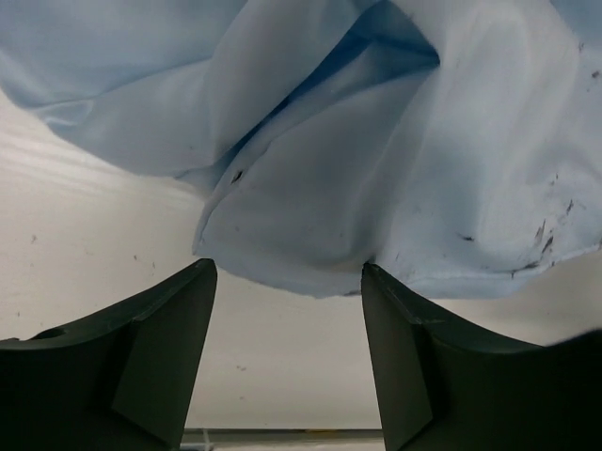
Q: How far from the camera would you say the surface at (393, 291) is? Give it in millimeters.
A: 107 millimeters
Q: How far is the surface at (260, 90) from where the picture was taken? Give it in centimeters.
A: 13.0 centimeters
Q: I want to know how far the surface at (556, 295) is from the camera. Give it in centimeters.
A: 34.7 centimeters
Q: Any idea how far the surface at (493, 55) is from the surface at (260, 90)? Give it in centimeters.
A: 8.9 centimeters
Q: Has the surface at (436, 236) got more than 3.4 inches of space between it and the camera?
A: Yes
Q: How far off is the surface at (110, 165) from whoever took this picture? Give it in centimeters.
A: 18.4 centimeters
